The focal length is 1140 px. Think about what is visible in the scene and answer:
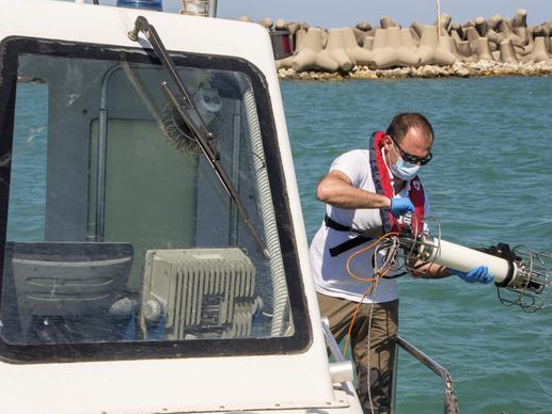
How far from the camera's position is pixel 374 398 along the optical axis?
5018 millimetres

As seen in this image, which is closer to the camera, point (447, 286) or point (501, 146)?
point (447, 286)

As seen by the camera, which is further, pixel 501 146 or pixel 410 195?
pixel 501 146

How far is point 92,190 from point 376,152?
6.76 feet

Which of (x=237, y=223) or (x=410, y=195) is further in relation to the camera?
(x=410, y=195)

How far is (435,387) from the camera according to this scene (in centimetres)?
886

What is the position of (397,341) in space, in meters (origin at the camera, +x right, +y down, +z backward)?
(0.53, 0.59, -4.94)

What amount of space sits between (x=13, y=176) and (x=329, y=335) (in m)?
1.11

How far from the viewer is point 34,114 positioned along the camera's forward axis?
3066 millimetres

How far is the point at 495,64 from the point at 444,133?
125ft

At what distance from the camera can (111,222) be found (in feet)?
10.3

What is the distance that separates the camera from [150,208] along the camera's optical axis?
318cm

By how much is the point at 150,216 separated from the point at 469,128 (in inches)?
1112

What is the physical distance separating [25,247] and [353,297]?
2392mm

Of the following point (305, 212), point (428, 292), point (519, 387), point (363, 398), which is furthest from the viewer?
point (305, 212)

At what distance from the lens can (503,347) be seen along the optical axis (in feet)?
33.2

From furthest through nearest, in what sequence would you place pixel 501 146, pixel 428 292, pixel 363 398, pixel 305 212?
pixel 501 146, pixel 305 212, pixel 428 292, pixel 363 398

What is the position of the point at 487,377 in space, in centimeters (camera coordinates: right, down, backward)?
(173, 140, -931)

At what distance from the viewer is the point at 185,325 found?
9.63ft

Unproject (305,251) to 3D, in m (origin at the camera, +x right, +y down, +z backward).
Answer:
(0.08, 0.12, -3.07)

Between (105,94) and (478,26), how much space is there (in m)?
69.1

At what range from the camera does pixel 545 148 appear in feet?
80.4

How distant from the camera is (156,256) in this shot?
305cm
